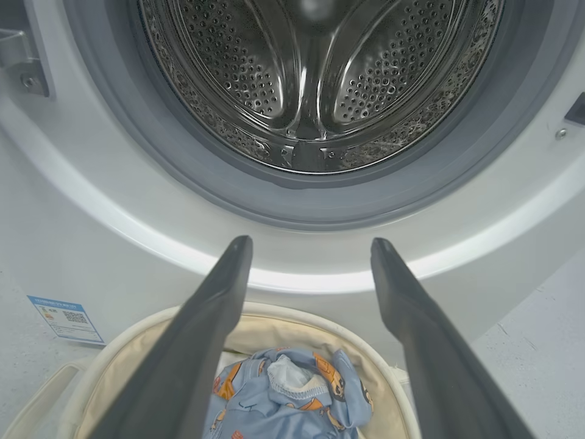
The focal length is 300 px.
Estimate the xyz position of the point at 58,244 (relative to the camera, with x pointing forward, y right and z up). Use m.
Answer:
(0.316, -0.234, -0.025)

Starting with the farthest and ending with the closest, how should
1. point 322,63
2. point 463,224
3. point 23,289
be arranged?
point 322,63 > point 23,289 > point 463,224

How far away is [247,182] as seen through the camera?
0.298m

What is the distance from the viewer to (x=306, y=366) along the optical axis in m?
0.306

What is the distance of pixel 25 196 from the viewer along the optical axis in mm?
275

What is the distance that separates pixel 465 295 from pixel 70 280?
0.454 metres

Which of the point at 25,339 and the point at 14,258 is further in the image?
the point at 25,339

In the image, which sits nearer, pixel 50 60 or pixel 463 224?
pixel 50 60

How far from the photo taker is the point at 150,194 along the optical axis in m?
0.287

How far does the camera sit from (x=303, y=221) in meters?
0.304

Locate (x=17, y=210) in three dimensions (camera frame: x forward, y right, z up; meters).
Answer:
(0.289, -0.253, 0.009)

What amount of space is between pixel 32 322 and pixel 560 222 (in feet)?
2.412

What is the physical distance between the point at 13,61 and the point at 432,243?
36.9 cm

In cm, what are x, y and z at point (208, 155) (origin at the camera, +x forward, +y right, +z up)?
(28.3, -7.7, 5.9)

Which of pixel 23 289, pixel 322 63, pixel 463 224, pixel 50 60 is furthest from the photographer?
pixel 322 63

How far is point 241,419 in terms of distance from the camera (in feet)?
0.909

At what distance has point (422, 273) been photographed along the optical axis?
0.319 metres

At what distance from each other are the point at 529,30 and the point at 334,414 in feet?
1.146

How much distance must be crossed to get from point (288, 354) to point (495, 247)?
0.780ft

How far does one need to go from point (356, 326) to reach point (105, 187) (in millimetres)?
321

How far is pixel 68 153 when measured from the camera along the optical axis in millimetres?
258

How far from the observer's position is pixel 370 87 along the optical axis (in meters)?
0.525
